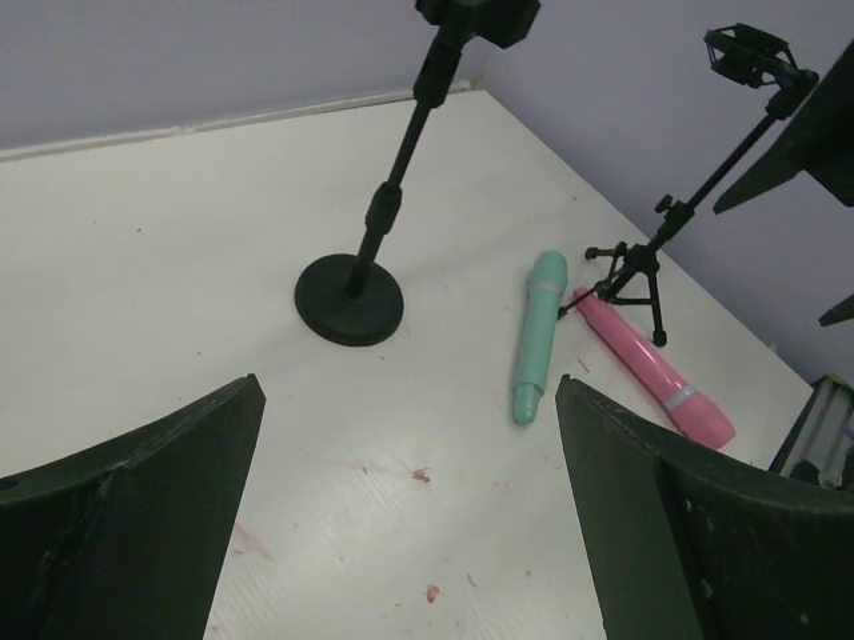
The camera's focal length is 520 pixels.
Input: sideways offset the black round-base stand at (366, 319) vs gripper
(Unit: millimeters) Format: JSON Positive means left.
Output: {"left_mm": 56}
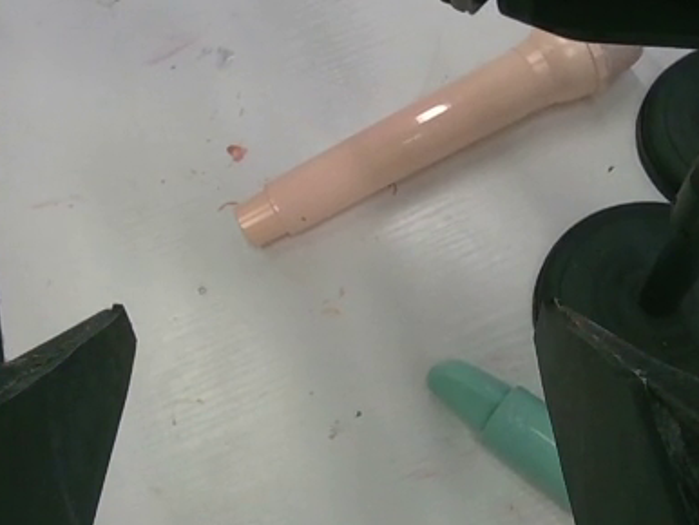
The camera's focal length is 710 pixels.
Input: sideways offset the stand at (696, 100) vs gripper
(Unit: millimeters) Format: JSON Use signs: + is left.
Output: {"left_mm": -183}
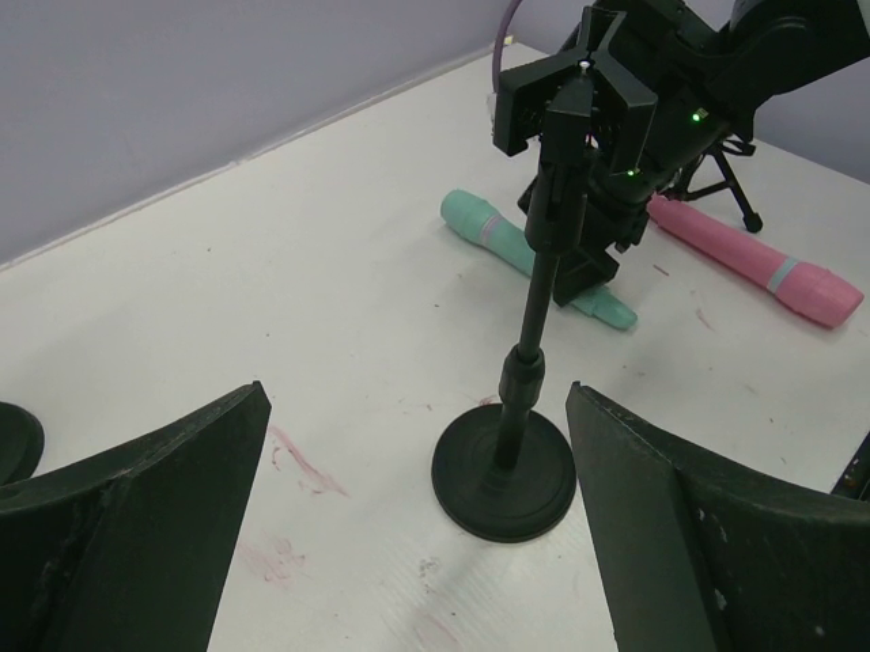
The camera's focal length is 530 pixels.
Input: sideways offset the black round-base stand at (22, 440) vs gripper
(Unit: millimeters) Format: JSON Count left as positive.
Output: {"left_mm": 325}
